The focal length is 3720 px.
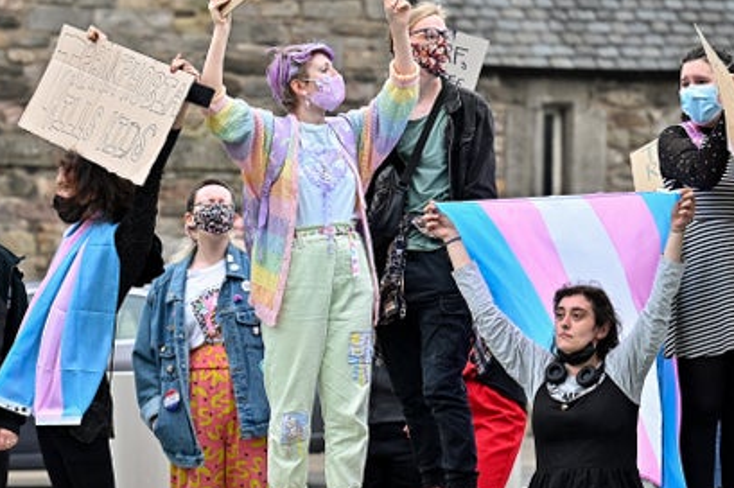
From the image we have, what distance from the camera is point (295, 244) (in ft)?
41.8

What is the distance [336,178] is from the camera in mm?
12805

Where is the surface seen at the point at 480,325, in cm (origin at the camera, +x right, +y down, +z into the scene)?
(38, 28, 1262)

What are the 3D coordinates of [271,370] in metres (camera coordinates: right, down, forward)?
(-0.33, 0.44, 12.86)

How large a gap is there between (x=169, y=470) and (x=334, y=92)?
8.31ft

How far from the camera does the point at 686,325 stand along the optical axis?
12552 millimetres

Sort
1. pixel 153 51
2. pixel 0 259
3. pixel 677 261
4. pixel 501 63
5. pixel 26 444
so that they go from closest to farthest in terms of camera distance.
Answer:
1. pixel 677 261
2. pixel 0 259
3. pixel 26 444
4. pixel 153 51
5. pixel 501 63

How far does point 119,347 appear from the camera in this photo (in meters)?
26.1

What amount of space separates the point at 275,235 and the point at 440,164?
2.66 ft

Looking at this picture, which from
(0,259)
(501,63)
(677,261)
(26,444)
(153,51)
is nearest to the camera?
(677,261)

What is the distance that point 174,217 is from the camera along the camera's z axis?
3493 cm

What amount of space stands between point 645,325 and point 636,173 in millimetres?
3852

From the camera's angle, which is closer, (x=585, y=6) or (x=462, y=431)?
(x=462, y=431)

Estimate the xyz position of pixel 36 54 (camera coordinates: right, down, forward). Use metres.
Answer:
(-3.03, -1.74, 34.09)

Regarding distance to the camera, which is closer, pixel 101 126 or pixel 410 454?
pixel 101 126

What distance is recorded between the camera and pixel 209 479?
554 inches

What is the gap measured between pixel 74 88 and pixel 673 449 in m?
2.51

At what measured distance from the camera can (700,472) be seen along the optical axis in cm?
1248

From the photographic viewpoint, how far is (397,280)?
519 inches

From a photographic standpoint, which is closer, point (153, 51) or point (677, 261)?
point (677, 261)

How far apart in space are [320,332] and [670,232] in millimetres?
1242

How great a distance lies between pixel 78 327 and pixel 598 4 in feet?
97.4

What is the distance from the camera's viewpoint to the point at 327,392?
12.8m
